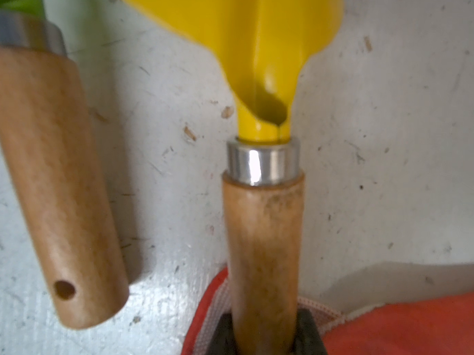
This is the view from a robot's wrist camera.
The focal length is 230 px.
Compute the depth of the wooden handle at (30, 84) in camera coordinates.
2.4 inches.
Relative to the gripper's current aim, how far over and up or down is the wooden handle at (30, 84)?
Left: 2.4 inches, then up: 3.4 inches.
